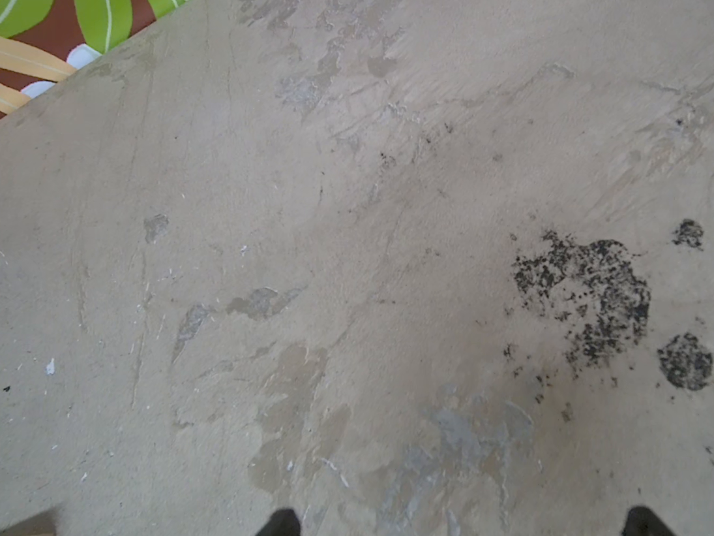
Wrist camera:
Please tell me the depth of point (x=709, y=306) as seen from the camera. A rough figure will do.
Answer: 0.14 m
Depth comparison between point (x=287, y=488) and point (x=546, y=491): which is farther?
Answer: point (x=287, y=488)
Depth to point (x=401, y=486), please. A rough figure will do.
Answer: 0.17 m
Tell me how far it is between point (x=546, y=491) and point (x=401, y=486). A rough figure will do.
Answer: 0.05 m
